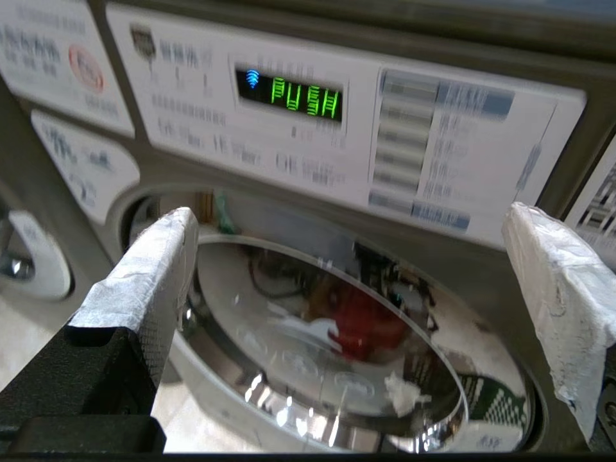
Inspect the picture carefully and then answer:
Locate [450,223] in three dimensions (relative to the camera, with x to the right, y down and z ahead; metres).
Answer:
(0.083, -0.004, 0.240)

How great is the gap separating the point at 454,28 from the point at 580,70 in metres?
0.051

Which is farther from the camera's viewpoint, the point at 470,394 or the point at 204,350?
the point at 204,350

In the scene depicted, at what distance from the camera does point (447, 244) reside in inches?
9.98

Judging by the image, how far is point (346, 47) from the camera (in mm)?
192

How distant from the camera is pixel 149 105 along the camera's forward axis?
0.922 ft

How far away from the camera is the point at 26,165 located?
52.5 cm

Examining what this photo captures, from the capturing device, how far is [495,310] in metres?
0.281

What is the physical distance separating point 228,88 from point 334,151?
0.070m

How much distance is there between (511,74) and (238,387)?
625mm

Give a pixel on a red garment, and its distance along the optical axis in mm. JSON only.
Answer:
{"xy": [364, 321], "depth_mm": 399}

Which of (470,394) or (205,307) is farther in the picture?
(205,307)

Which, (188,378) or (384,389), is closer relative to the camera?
(384,389)

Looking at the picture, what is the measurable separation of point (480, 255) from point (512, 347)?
3.99 inches

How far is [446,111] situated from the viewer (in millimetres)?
191

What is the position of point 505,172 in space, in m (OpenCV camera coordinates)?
(0.097, -0.029, 0.201)

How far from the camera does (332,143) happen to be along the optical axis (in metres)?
0.232

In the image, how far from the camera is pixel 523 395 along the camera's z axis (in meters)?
0.351
